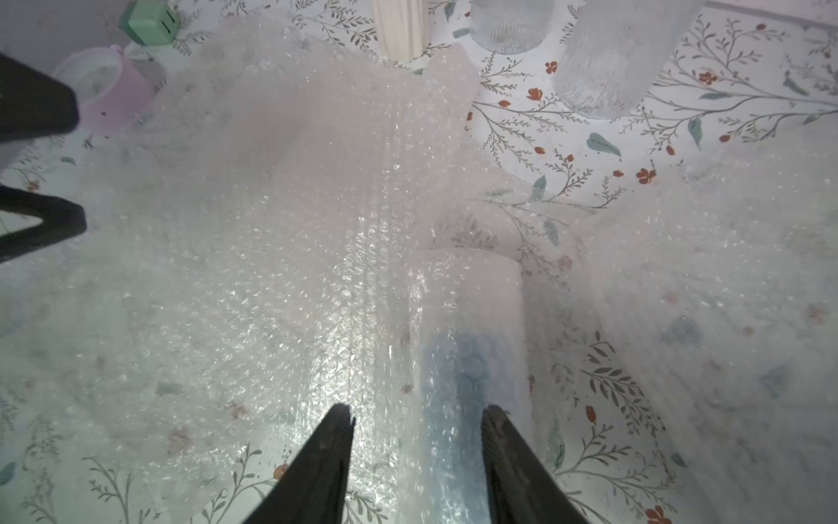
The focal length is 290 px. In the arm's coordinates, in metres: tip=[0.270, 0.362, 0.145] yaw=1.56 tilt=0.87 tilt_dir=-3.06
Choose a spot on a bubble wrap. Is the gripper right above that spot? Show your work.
Bubble wrap: at (714, 264)
Spot straight below the gripper: (434, 406)
Error right in the picture: about 0.222 m
Error up in the picture: about 0.096 m
Picture right, in the arm's axes = (cos(yaw), sin(yaw)) = (cos(1.56), sin(1.56)) = (0.011, 1.000)
Picture up, in the arm's axes = (-sin(yaw), cos(yaw)) = (-1.000, 0.011)
Move = error right * picture right + error up * picture up = 0.222 * (0.011, 1.000) + 0.096 * (-1.000, 0.011) = (-0.094, 0.223) m
Target = tip + move = (0.270, 0.362) + (-0.094, 0.223) = (0.176, 0.585) m
Distance to move = sqrt((-0.094)^2 + 0.223^2) = 0.242 m
Lined up (within 0.02 m)? 0.242 >= 0.02, so no
